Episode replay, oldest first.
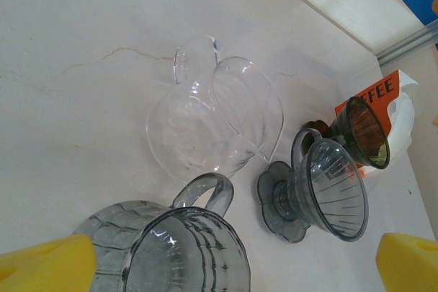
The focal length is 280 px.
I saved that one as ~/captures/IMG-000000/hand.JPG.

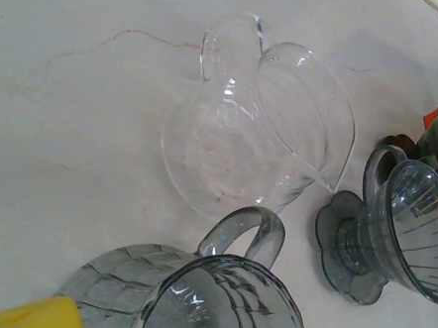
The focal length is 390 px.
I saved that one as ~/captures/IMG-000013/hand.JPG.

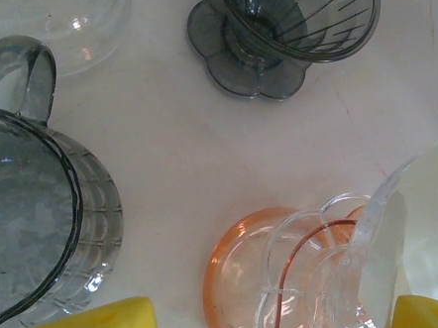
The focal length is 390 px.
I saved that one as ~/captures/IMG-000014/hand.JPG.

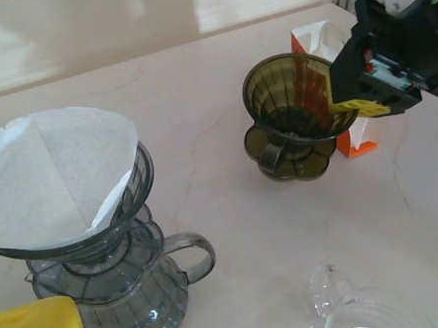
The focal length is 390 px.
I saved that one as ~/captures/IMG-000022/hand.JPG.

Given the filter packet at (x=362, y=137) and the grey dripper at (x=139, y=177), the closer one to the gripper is the grey dripper.
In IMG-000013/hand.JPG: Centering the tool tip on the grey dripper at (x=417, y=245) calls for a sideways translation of 4.8 inches to the right.
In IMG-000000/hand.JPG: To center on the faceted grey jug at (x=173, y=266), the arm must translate left.
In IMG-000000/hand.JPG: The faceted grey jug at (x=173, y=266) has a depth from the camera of 9.0 inches.
